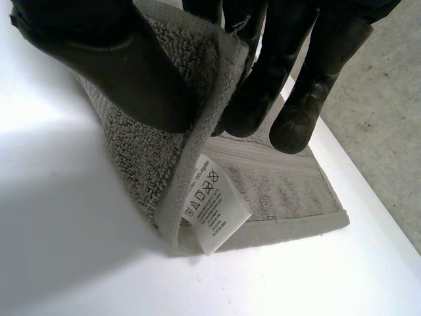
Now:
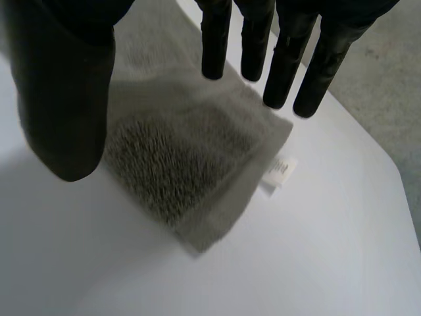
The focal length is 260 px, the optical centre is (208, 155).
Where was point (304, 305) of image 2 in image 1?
out of view
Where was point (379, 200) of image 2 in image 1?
out of view
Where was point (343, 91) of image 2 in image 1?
[409, 222]
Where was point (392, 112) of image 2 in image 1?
out of view
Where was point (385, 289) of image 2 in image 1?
out of view
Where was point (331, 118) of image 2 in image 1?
[399, 253]
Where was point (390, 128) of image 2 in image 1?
out of view
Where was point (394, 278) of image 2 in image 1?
out of view
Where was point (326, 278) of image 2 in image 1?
out of view
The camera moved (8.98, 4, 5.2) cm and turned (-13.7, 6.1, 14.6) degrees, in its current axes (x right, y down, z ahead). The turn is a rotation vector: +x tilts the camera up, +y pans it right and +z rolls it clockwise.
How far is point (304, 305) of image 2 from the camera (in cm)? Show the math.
Match in image 1: out of view, so can't triangulate
Depth by eye ≈ 16.2 cm
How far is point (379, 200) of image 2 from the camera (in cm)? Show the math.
Match in image 1: out of view, so can't triangulate
Depth by eye ≈ 36.6 cm
